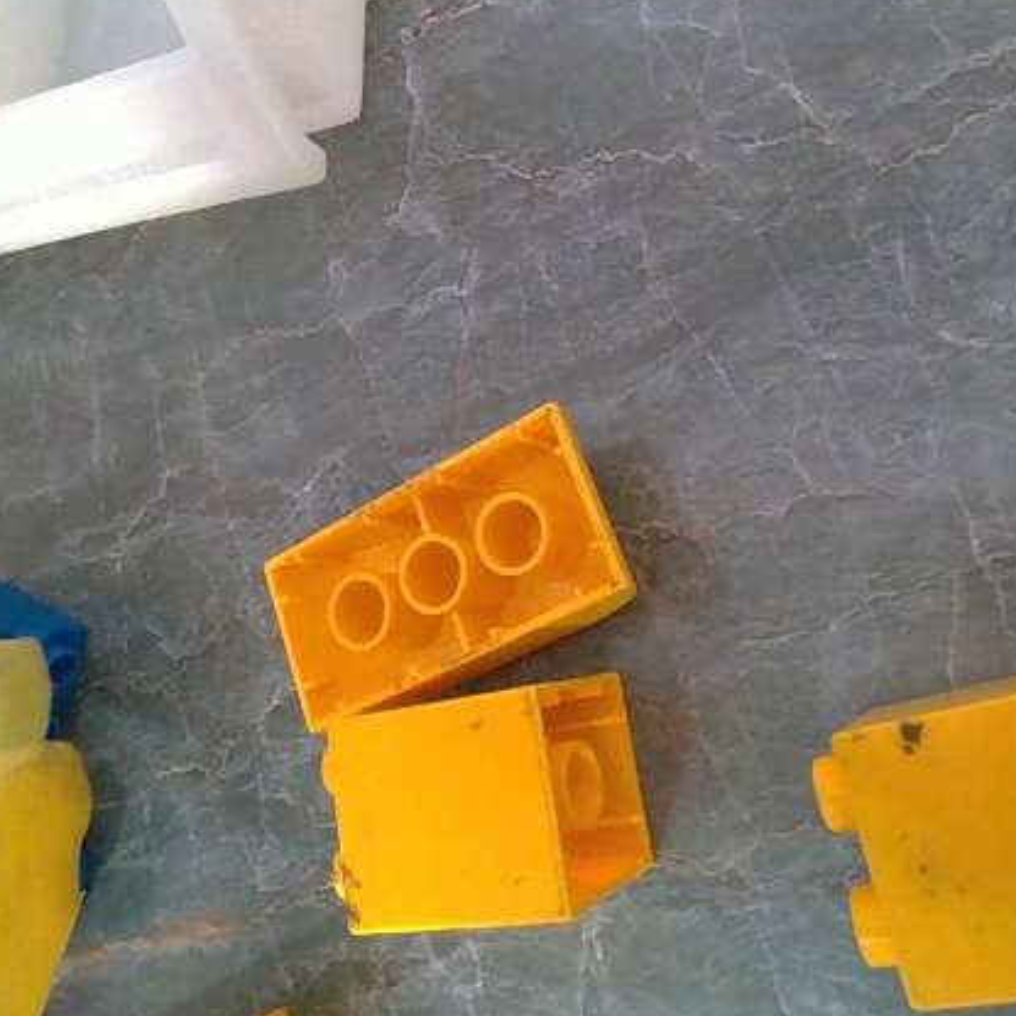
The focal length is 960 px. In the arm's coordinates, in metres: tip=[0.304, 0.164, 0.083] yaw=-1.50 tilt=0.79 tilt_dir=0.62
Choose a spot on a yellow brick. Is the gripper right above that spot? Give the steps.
Yellow brick: at (941, 782)
Going straight down, the gripper lands at: (768, 724)
Offset right in the picture ≈ 0.029 m
Offset up in the picture ≈ -0.003 m
Picture right, in the arm's axes = (cos(yaw), sin(yaw)) = (cos(-1.50), sin(-1.50)) = (0.071, -0.997)
Picture up, in the arm's axes = (-sin(yaw), cos(yaw)) = (0.997, 0.071)
Move = offset right × picture right + offset up × picture up = 0.029 × (0.071, -0.997) + (-0.003) × (0.997, 0.071) = (-0.001, -0.029) m
New position = tip + move = (0.304, 0.164) + (-0.001, -0.029) = (0.303, 0.135) m
Distance to move = √((-0.001)² + (-0.029)²) = 0.029 m
Lined up (within 0.02 m)? 0.029 ≥ 0.02, so no
